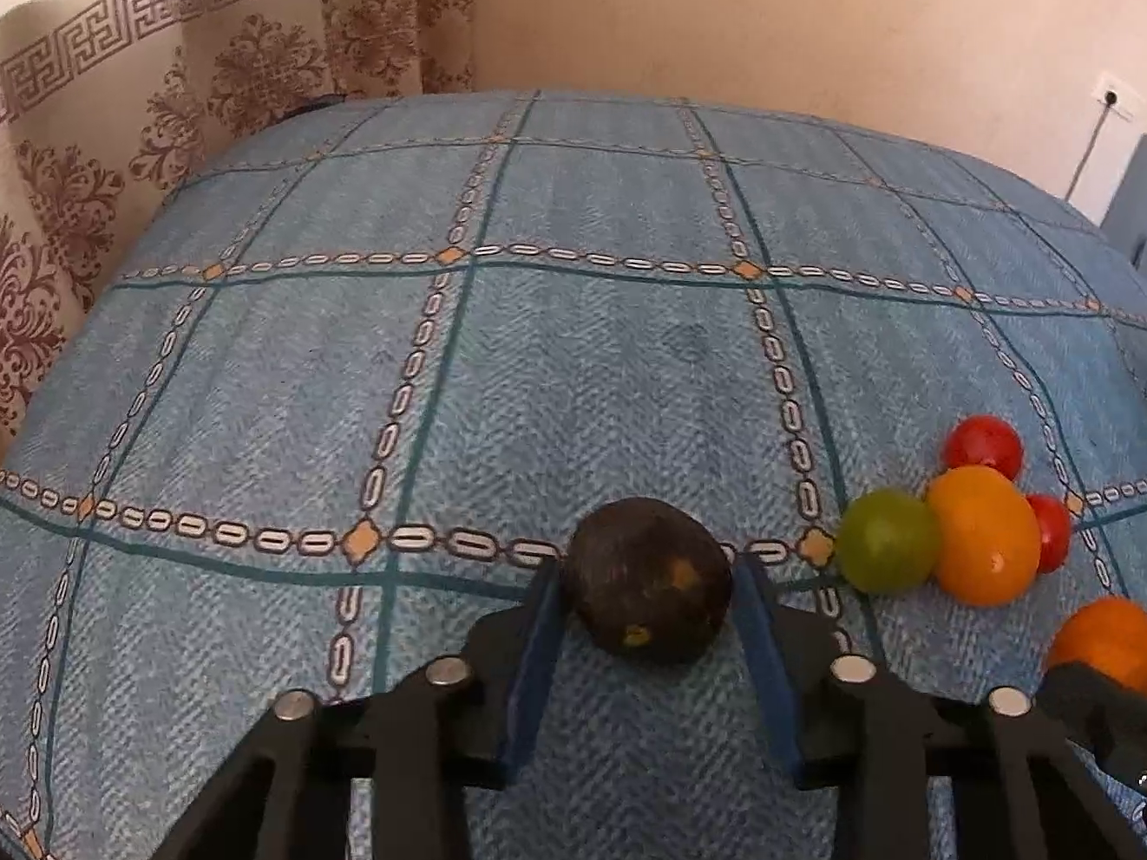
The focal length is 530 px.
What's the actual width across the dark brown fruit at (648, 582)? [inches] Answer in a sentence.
The dark brown fruit at (648, 582) is roughly 1.4 inches across.
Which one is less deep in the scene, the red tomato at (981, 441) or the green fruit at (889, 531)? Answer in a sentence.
In the comparison between the red tomato at (981, 441) and the green fruit at (889, 531), the closer to the camera is the green fruit.
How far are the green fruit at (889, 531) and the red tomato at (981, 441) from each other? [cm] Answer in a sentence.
The vector from the green fruit at (889, 531) to the red tomato at (981, 441) has a length of 6.0 centimeters.
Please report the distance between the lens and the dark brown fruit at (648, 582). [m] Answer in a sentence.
The z-distance from the camera to the dark brown fruit at (648, 582) is 0.103 meters.
